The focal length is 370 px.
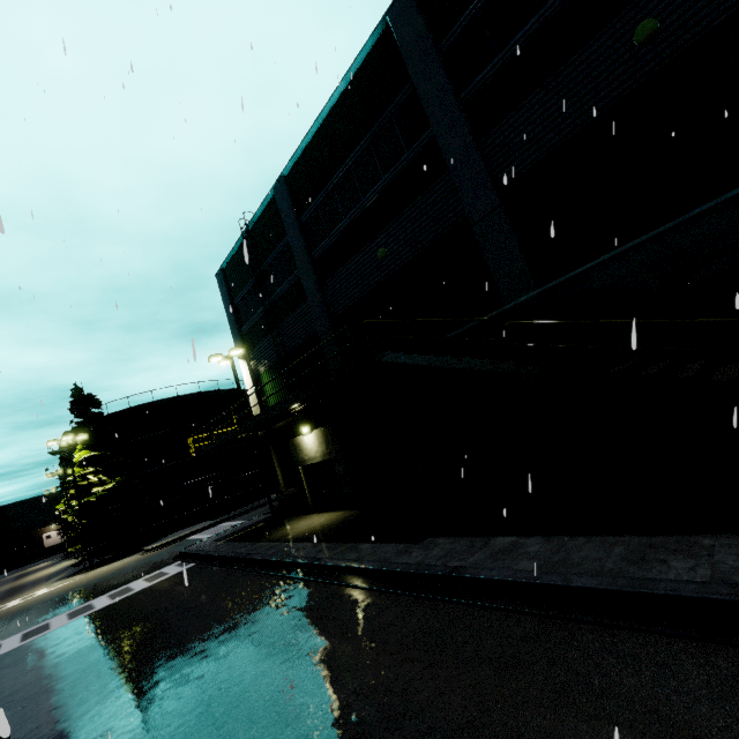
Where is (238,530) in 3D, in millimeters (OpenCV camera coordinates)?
(-7543, 9270, 21266)

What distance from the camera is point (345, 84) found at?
13.2m

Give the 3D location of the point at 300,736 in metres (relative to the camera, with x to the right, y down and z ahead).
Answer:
(-0.85, 4.52, 4.55)

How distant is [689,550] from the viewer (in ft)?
17.2

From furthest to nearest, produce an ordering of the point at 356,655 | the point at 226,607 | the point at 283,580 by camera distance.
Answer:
the point at 283,580 → the point at 226,607 → the point at 356,655

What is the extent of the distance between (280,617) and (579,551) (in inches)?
251

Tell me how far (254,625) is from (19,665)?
878 centimetres

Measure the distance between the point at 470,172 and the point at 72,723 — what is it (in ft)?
48.2

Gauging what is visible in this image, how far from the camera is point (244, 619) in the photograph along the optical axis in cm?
877

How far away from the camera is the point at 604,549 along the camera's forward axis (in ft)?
19.8

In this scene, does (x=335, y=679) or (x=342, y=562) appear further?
(x=342, y=562)

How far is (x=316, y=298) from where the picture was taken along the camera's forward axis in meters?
15.7

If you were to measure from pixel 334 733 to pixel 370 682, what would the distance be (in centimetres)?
81

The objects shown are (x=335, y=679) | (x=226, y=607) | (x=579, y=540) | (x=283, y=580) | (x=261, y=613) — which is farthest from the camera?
(x=283, y=580)

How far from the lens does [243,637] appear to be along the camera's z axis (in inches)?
308

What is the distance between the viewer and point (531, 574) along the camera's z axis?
5.94 metres

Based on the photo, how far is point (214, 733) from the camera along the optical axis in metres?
5.12

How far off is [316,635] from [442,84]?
1375 centimetres

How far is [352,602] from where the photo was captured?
25.5 ft

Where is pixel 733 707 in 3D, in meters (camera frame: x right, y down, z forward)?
(3.19, 2.96, 3.23)

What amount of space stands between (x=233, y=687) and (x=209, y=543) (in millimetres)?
16046

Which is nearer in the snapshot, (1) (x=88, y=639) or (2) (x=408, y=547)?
(2) (x=408, y=547)

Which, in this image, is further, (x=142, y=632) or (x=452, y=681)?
(x=142, y=632)
